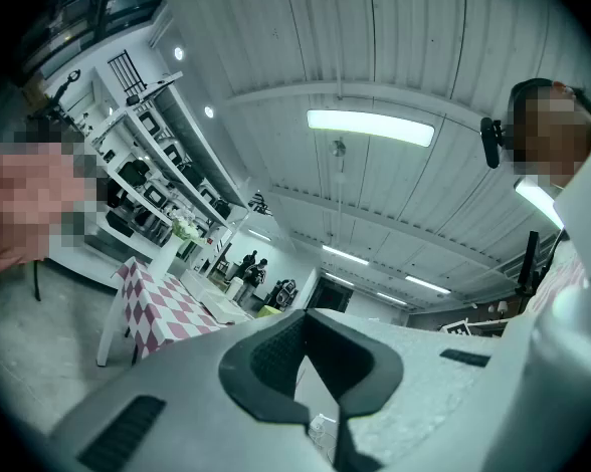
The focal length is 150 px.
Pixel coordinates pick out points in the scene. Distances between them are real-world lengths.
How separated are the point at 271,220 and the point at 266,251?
129.3cm

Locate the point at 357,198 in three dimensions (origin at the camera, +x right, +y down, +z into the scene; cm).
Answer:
(110.6, -68.0, 255.1)

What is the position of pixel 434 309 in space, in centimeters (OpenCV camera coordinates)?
(542.6, 294.8, 428.1)

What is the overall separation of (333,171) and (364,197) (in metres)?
0.71

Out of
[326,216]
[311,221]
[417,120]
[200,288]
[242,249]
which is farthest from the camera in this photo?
[242,249]

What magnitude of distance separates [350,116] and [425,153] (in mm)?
1032

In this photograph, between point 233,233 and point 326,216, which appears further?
point 326,216

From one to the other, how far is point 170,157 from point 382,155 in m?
2.52

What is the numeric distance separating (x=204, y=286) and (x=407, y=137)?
79.04 inches

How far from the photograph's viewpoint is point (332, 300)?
6.16m

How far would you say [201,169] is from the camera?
1.97 meters

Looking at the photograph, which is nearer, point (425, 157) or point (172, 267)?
point (172, 267)

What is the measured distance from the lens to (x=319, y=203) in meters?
2.98

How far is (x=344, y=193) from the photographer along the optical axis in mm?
2613

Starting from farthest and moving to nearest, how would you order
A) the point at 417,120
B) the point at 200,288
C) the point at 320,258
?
the point at 320,258
the point at 417,120
the point at 200,288

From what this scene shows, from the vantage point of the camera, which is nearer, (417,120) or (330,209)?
(417,120)

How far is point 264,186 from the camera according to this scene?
3345 millimetres

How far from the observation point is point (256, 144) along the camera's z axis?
101.84 inches

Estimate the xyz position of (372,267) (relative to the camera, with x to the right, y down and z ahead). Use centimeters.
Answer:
(231.9, 96.9, 422.4)

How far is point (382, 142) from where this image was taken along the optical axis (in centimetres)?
150.6

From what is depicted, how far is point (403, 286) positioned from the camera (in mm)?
4639

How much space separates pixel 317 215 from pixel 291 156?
162.5 cm

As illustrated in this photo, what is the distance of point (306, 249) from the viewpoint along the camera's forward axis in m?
5.75
